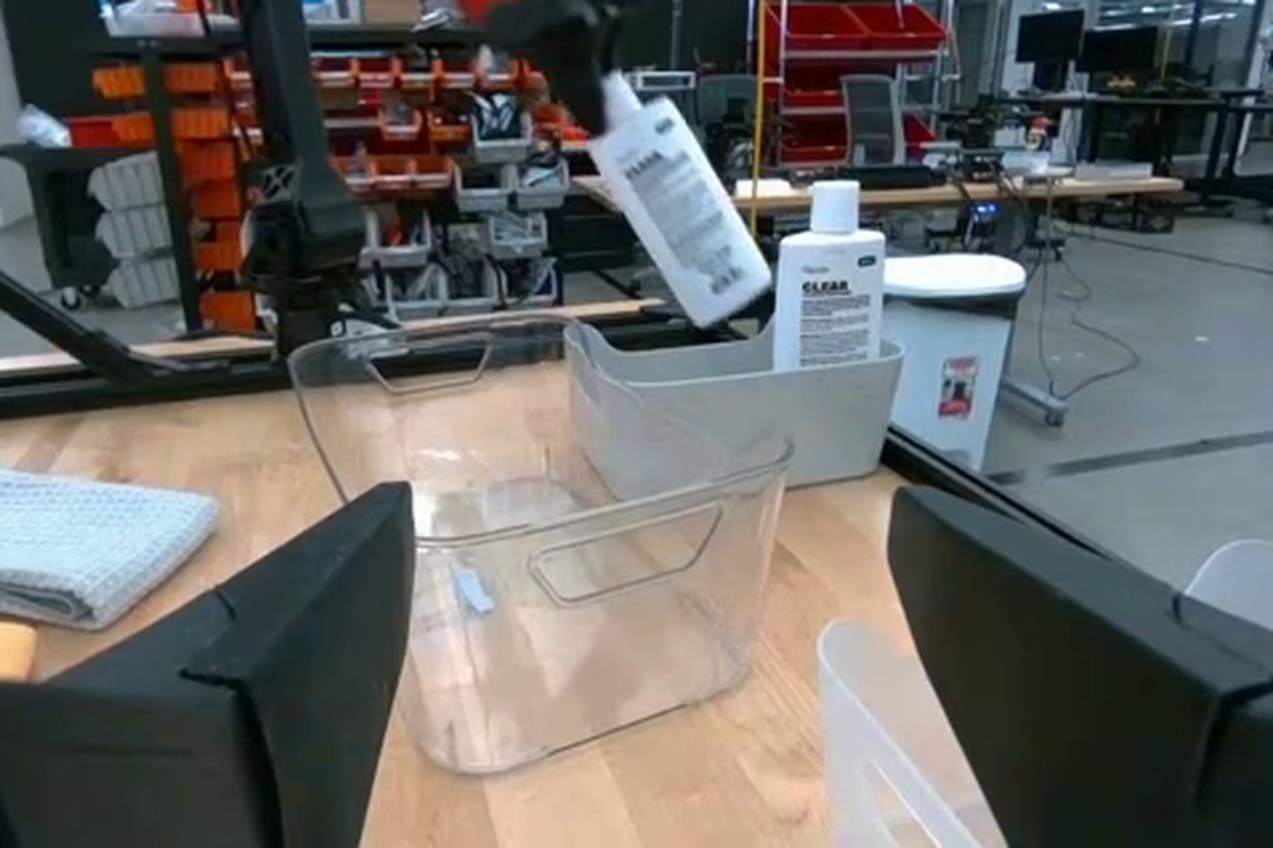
How much does the white bottle at (830,288) measure along its longest side?
Around 11.1 cm long.
Measure how far the grey bin at (713,384) and the white bottle at (830,288) are from each other.
9.5 cm or so.
